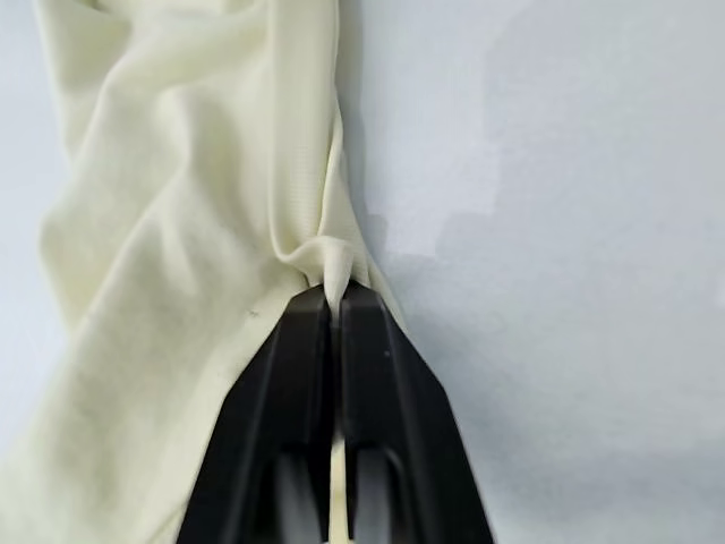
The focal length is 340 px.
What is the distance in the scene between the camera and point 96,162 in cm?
11.5

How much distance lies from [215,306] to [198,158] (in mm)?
43

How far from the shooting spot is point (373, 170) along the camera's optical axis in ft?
0.304

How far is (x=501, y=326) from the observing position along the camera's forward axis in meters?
0.079

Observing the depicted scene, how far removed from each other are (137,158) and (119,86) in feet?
0.091

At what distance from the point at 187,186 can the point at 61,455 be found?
8.2 centimetres

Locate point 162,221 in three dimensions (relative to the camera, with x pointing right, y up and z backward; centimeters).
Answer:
(-5.7, 1.9, -9.8)

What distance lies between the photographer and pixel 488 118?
80mm

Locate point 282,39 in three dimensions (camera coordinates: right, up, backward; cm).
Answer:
(-2.1, 6.7, -9.2)

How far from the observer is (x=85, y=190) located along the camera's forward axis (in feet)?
0.378

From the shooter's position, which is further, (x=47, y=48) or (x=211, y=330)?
(x=47, y=48)

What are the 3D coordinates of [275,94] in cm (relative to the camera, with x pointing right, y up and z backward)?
(-2.3, 5.2, -9.3)

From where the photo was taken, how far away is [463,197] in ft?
0.271

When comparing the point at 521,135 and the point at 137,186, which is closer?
the point at 521,135

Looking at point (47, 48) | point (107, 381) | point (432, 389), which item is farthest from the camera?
point (47, 48)

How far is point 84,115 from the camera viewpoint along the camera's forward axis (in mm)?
126

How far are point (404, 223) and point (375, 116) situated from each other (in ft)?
0.102

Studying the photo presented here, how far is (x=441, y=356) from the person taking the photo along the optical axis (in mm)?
85

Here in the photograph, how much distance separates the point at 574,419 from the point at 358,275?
0.187ft

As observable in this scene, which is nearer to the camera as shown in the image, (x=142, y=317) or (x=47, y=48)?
(x=142, y=317)

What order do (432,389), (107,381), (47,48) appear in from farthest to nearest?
(47,48) → (107,381) → (432,389)

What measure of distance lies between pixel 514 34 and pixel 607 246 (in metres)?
0.052

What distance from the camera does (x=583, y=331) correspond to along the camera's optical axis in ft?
0.236
